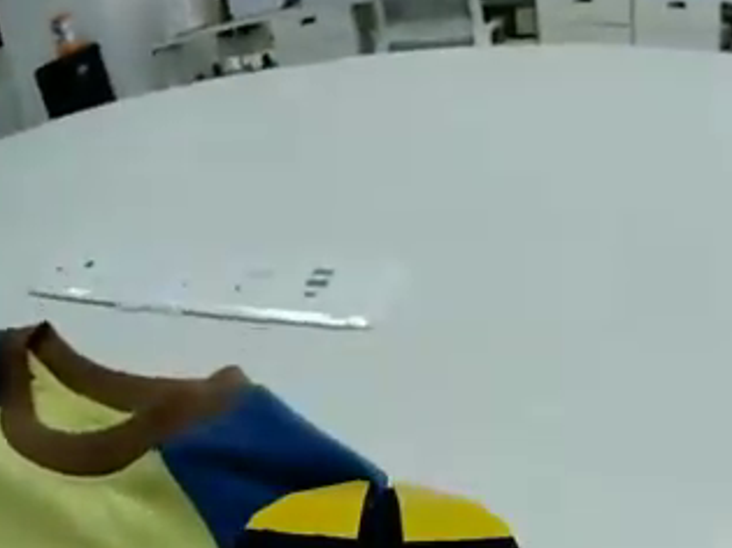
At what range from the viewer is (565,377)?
19.2 cm

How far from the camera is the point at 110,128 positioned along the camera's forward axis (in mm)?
694

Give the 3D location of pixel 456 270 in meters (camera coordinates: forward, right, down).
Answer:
(0.261, 0.049, -0.002)

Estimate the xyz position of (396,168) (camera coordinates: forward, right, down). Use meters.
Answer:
(0.374, 0.023, -0.081)

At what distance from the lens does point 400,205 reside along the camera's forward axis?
0.325 meters

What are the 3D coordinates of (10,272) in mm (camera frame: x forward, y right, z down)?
(364, -323, 2)

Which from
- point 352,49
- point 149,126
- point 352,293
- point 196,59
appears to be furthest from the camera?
point 196,59

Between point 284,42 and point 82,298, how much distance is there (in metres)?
2.046

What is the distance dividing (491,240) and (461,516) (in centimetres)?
20.6

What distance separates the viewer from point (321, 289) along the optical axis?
0.269 m

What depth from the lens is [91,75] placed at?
7.138 feet

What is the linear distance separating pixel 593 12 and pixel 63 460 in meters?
2.078

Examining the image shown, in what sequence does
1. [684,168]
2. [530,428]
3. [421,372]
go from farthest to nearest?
[684,168], [421,372], [530,428]

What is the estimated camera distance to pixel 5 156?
31.13 inches

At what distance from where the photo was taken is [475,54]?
0.632 meters

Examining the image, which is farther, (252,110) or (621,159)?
(252,110)

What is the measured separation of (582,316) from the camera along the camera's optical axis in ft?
0.710

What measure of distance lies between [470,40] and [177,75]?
1.718 m

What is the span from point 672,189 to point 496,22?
1.922 meters

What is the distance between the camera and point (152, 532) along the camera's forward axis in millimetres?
141

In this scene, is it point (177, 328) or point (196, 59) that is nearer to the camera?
point (177, 328)

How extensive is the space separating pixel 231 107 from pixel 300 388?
50.6 centimetres
